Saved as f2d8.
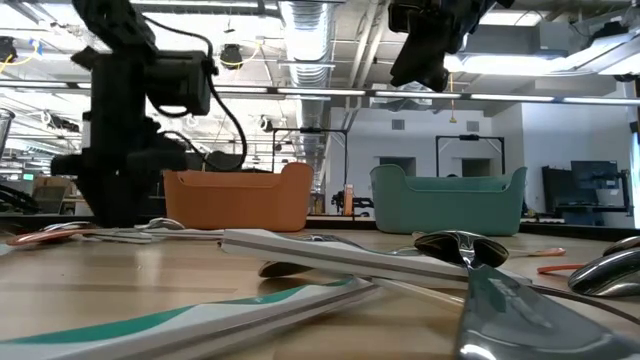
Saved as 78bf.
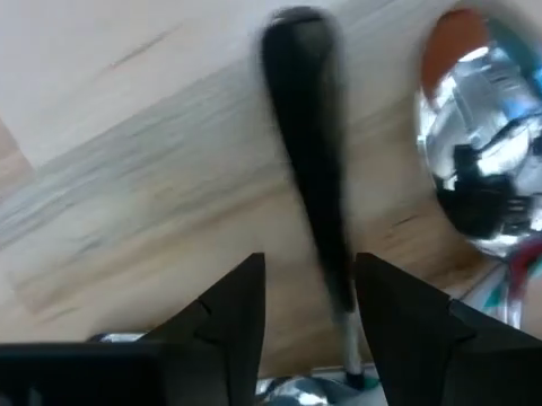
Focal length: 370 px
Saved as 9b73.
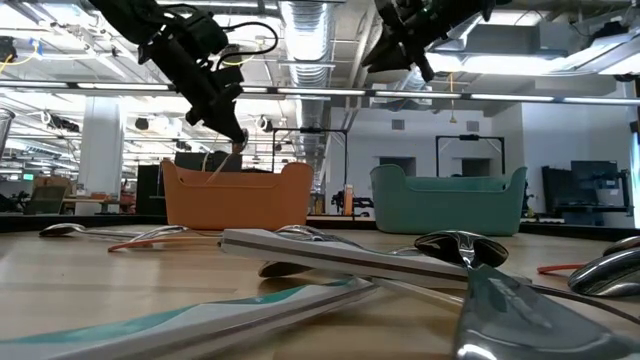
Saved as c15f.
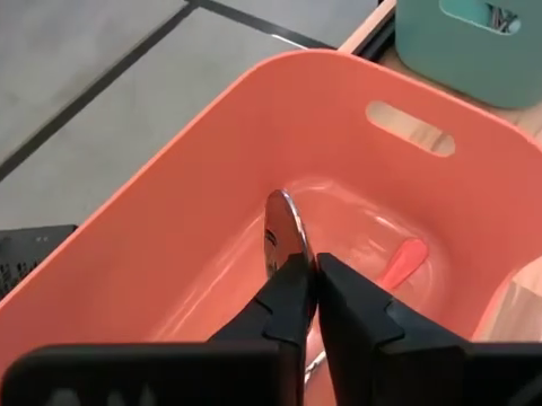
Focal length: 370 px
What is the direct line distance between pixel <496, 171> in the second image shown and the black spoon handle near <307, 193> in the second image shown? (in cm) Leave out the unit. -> 4.7
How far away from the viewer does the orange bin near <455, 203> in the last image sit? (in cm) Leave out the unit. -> 23.6
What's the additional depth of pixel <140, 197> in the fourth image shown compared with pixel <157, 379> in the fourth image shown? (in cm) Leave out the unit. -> 16.0
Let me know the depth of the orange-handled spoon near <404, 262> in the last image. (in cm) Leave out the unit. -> 27.1
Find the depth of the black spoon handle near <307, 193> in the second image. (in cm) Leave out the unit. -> 10.5
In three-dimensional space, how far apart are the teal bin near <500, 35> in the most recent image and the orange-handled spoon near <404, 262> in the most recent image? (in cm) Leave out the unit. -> 18.6
